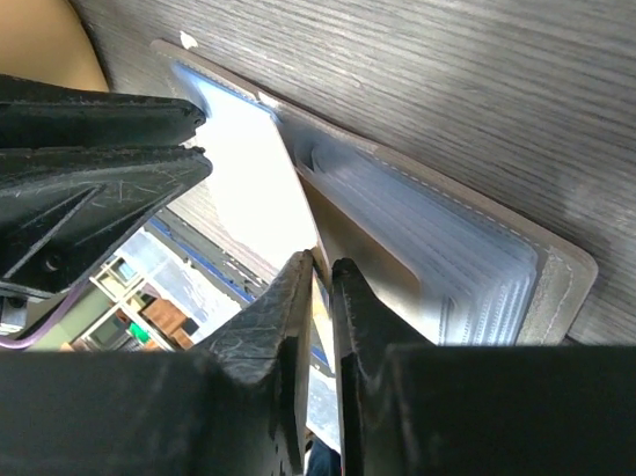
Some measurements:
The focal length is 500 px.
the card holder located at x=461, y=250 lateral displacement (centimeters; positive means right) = 4
